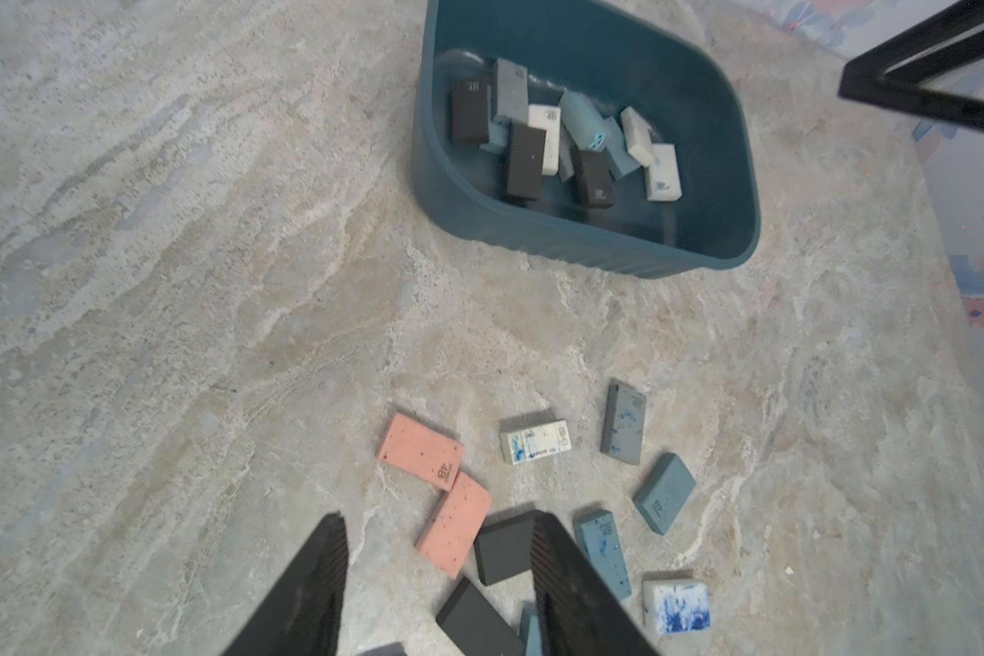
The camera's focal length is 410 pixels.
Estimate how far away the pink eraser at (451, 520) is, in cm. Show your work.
Real size ~ 2.5 cm
Opposite edges: (436, 512), (476, 535)
Size in pixels = sqrt((476 - 436)**2 + (535 - 512)**2) = 46 px
Depth = focal length * real size / size in pixels = 410 * 2.5 / 46 = 22.3 cm
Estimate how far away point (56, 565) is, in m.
0.172
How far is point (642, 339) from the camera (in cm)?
30.8
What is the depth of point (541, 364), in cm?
27.3
